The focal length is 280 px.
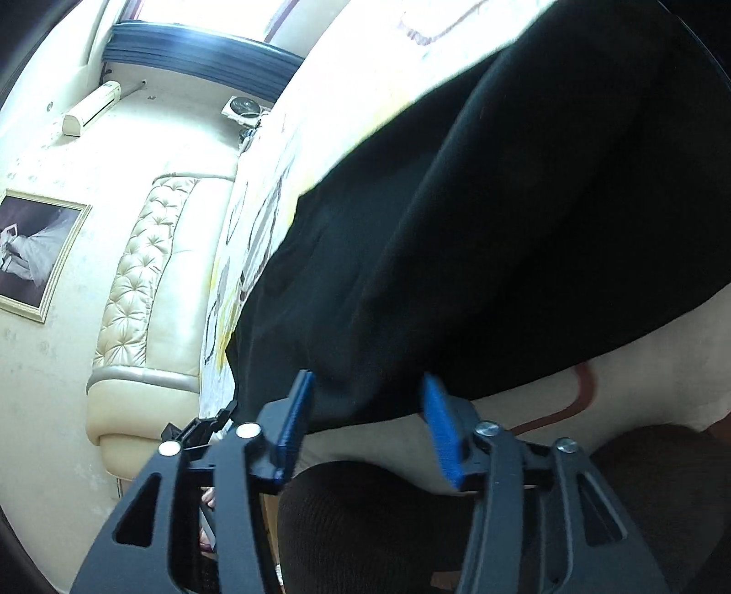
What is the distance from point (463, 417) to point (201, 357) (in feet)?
3.93

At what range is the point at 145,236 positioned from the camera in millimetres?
1131

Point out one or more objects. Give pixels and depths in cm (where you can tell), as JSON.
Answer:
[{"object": "tufted cream headboard", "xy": [137, 283], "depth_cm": 100.4}, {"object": "air conditioner", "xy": [92, 110]}, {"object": "pale sheet", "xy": [526, 411]}]

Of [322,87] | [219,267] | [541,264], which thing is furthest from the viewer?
[219,267]

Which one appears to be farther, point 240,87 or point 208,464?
point 240,87

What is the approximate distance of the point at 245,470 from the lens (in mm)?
57

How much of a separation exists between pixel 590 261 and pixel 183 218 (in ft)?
5.53

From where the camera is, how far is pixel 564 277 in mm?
95

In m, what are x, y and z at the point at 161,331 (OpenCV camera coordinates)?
(-0.892, 0.117, 0.962)

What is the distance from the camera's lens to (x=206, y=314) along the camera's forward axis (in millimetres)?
1109

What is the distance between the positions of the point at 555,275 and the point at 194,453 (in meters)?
0.15

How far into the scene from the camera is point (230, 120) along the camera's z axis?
2143 mm

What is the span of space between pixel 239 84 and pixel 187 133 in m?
0.83

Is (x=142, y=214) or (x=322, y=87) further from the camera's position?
(x=142, y=214)

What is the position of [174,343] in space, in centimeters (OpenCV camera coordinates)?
(-81.9, 16.5, 97.0)

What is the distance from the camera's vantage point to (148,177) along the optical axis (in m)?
1.45

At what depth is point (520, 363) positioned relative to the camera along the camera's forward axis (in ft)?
0.37

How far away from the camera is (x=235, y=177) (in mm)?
1538
